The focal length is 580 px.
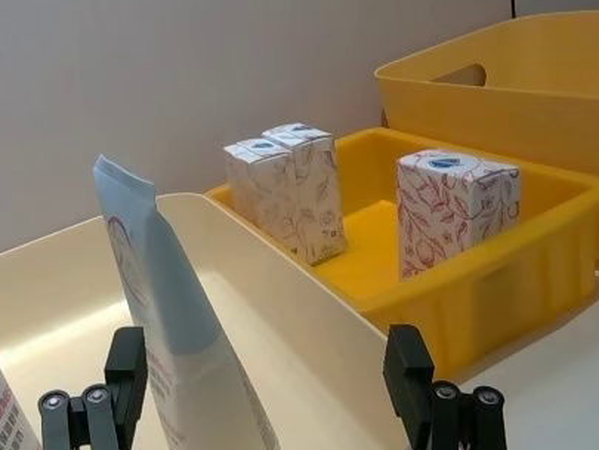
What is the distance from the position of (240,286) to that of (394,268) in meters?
0.12

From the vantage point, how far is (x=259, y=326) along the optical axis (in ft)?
1.30

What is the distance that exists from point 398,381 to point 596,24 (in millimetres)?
491

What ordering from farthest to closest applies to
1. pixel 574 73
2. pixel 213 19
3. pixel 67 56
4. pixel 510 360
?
pixel 574 73
pixel 213 19
pixel 67 56
pixel 510 360

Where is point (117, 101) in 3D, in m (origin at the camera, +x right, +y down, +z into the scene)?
(-0.142, -0.096, 0.445)

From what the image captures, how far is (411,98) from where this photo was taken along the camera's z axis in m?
0.48

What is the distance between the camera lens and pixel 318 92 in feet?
1.72

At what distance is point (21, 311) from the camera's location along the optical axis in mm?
439

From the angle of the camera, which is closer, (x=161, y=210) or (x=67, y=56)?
(x=67, y=56)

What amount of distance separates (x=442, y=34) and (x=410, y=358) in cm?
46.7

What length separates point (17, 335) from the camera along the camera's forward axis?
0.44 metres

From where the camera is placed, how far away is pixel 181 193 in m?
0.46

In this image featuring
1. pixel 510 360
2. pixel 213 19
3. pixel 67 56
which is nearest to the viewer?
pixel 510 360

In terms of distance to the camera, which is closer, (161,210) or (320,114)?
(161,210)

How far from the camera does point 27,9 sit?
0.40m

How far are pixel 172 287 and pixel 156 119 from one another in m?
0.30

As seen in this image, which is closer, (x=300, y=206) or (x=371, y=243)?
(x=300, y=206)

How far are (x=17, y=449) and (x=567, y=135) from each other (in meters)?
0.34

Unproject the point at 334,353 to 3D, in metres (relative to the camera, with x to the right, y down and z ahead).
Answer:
(0.018, 0.065, 0.299)

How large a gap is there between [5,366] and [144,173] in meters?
0.18

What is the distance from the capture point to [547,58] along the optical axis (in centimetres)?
58.7

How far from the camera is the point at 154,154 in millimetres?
470

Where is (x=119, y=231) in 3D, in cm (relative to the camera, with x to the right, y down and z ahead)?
(-6.6, 0.2, 20.7)
